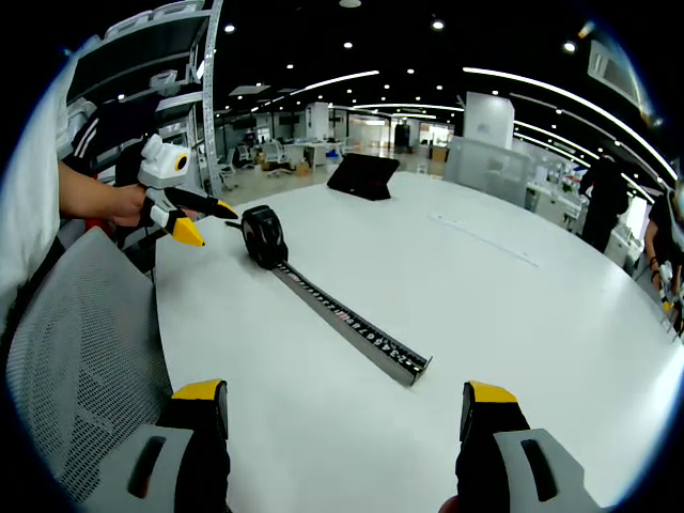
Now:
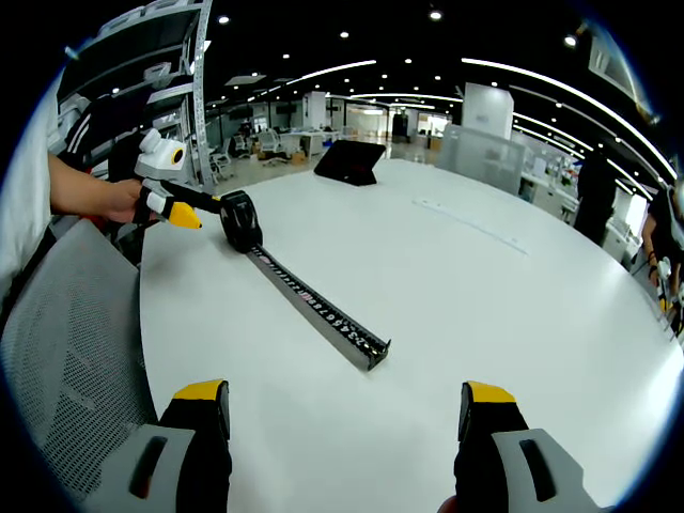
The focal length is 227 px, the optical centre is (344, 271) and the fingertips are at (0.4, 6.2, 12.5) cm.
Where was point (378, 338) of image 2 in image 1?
[419, 356]
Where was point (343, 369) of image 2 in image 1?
[383, 384]
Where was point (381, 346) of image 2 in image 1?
[421, 363]
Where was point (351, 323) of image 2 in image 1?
[391, 341]
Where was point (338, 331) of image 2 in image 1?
[380, 350]
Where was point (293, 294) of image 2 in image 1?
[329, 313]
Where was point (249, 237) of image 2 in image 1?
[275, 254]
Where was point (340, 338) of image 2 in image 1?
[382, 356]
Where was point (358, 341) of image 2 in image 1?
[400, 359]
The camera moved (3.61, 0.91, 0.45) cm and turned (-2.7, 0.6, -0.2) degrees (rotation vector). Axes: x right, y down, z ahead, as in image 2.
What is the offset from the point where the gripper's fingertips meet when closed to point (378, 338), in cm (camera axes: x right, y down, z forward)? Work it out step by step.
In image 1: (419, 356)
Lens distortion: too large to triangulate
Depth ~ 18.9 cm
Right of the camera ~ 2.9 cm
Down from the camera ~ 5.8 cm
Offset = (right, down, depth) - fingertips = (2.9, 5.8, 18.9) - (0.4, 6.2, 12.5) = (2.5, -0.4, 6.4) cm
If I closed now, would that point be between the fingertips? no
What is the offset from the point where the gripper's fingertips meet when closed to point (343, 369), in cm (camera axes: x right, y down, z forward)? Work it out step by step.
In image 1: (383, 384)
Lens distortion: too large to triangulate
Depth ~ 18.1 cm
Right of the camera ~ -0.1 cm
Down from the camera ~ 8.3 cm
Offset = (right, down, depth) - fingertips = (-0.1, 8.3, 18.1) - (0.4, 6.2, 12.5) = (-0.5, 2.1, 5.6) cm
If I closed now, would that point be between the fingertips? no
